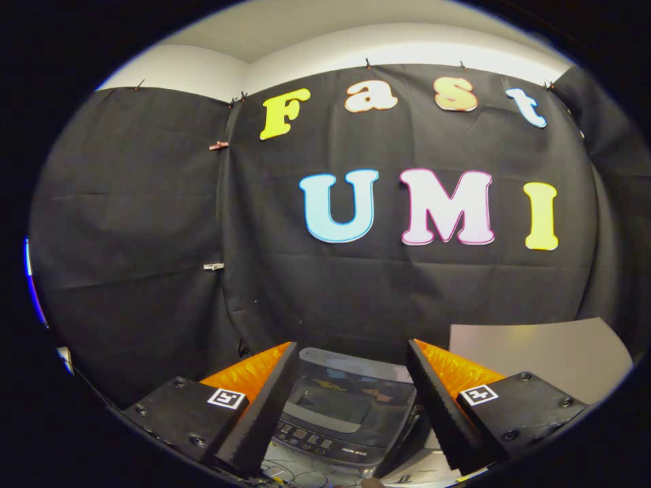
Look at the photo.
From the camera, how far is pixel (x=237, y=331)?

108.5 cm

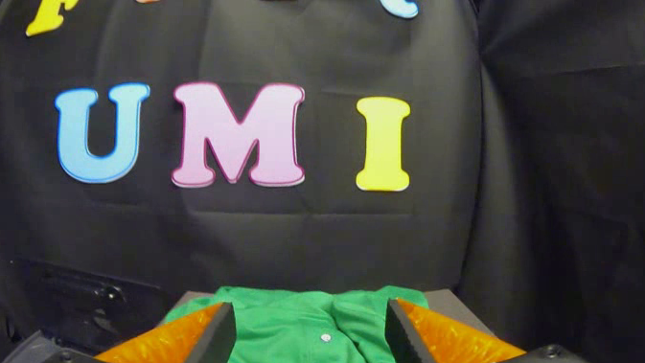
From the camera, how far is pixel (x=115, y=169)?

73.6 cm

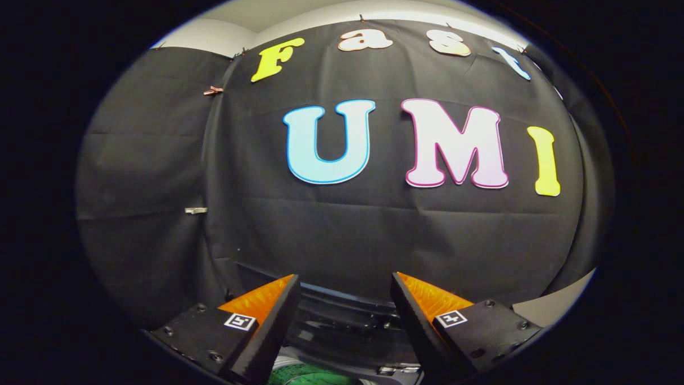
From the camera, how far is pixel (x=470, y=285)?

44.0 cm

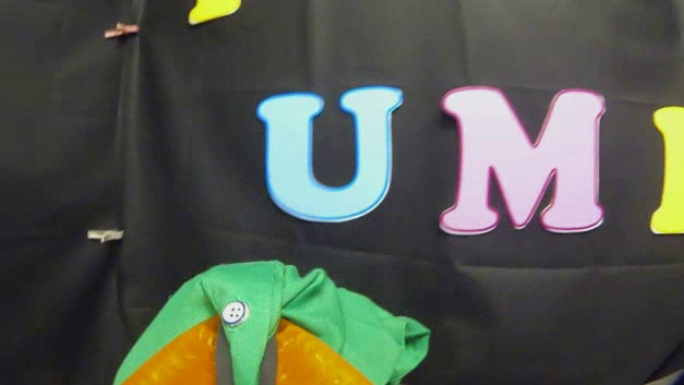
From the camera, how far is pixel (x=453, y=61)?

68.0 cm

